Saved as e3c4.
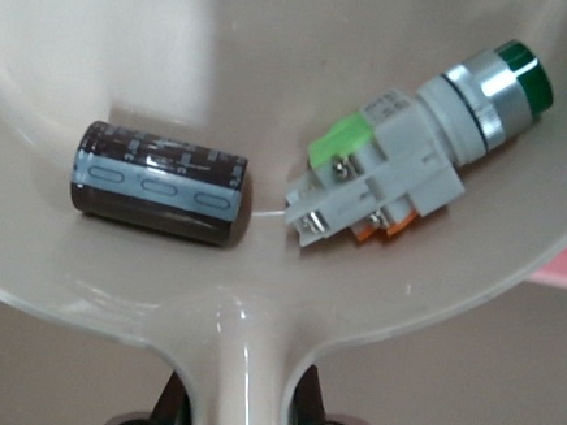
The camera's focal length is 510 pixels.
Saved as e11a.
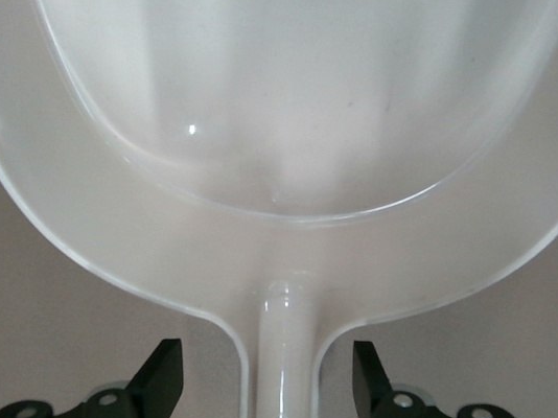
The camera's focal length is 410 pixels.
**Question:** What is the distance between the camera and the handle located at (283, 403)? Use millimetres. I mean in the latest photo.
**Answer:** The depth is 143 mm.

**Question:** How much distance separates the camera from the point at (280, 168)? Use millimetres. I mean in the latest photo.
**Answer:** It's about 183 mm away.

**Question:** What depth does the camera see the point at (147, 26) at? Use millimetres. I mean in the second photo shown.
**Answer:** Maybe 165 mm.

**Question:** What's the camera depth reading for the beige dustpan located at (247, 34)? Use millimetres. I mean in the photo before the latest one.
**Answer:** Somewhere near 178 mm.

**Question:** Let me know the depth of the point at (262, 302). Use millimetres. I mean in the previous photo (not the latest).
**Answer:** That's 158 mm.

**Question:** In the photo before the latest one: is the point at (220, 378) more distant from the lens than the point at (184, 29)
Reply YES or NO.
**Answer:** NO

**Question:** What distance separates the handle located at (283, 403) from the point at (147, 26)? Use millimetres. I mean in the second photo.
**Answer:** That's roughly 155 mm.

